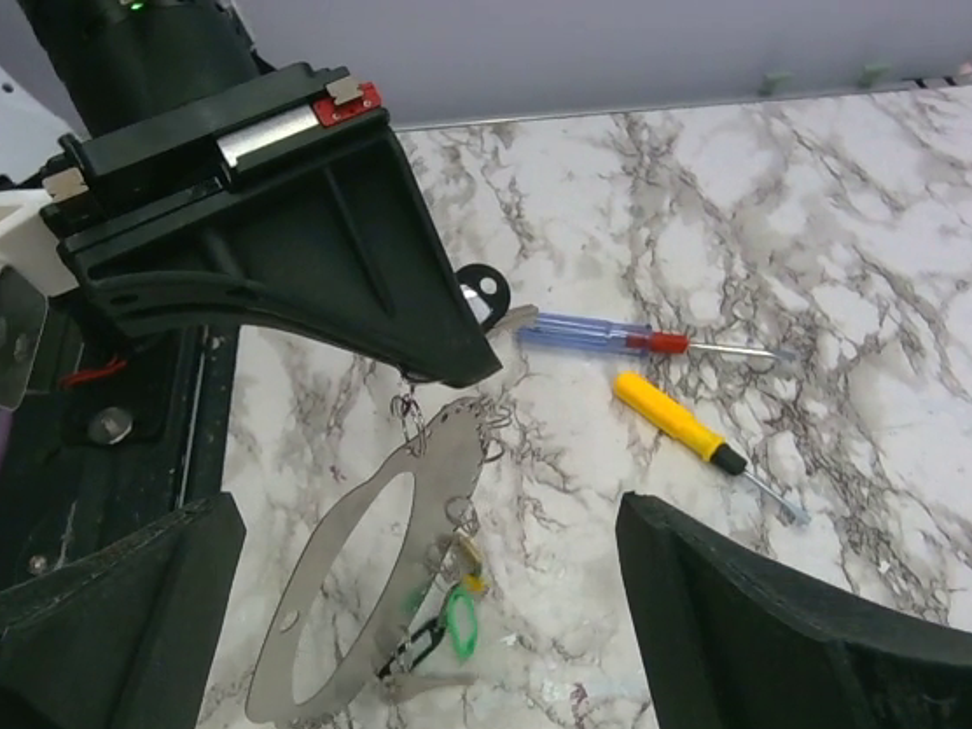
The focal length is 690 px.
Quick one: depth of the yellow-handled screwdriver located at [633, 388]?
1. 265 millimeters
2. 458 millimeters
2
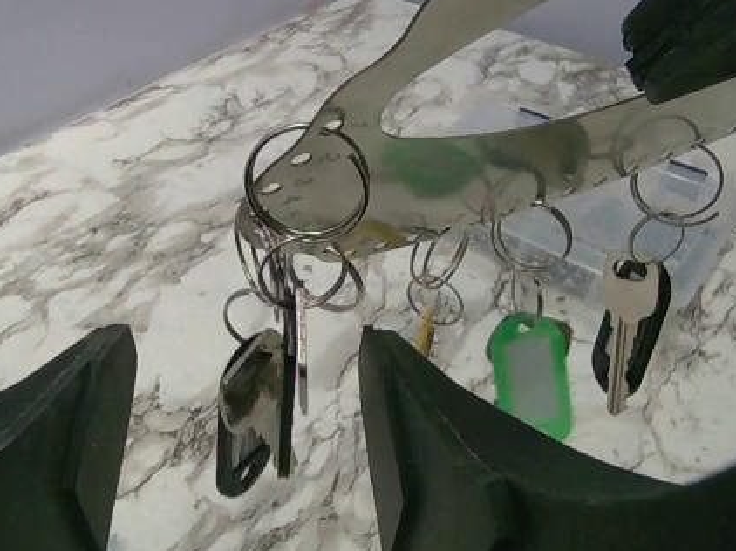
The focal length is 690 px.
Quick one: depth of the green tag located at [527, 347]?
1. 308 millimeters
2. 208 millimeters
2
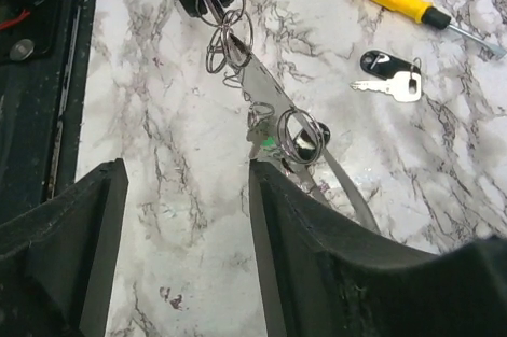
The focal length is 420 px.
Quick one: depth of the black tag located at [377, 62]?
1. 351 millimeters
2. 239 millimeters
1
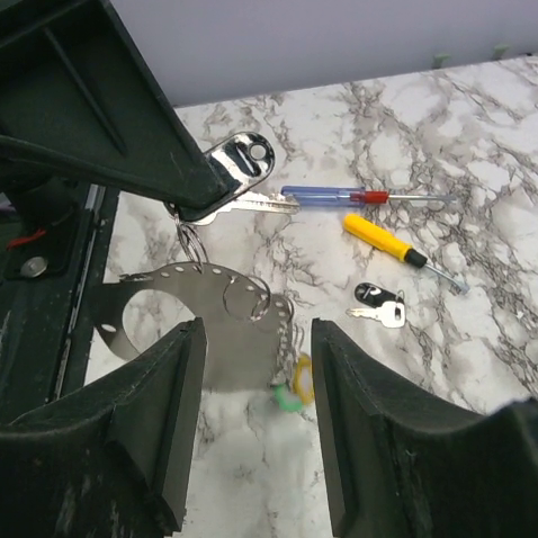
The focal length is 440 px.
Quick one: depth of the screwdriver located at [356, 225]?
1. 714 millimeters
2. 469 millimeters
2
